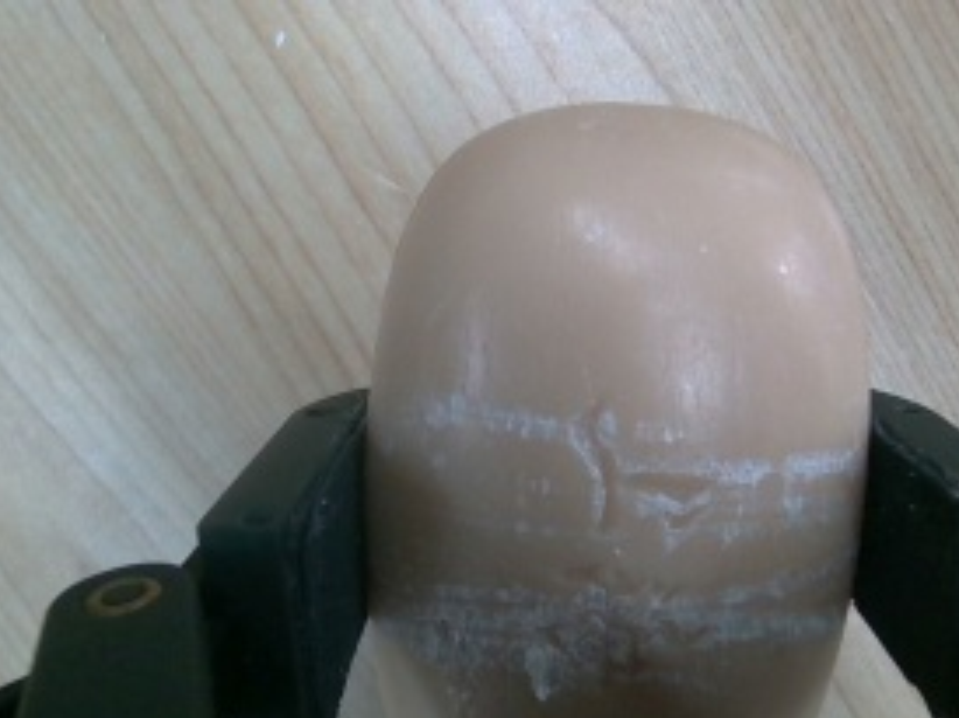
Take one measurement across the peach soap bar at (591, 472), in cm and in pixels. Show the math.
Real span ~ 5.5 cm
Edges: (369, 472), (862, 472)
Apparent span = 862 - 369 = 493 px
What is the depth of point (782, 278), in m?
0.08
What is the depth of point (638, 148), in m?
0.08
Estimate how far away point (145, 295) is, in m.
0.12
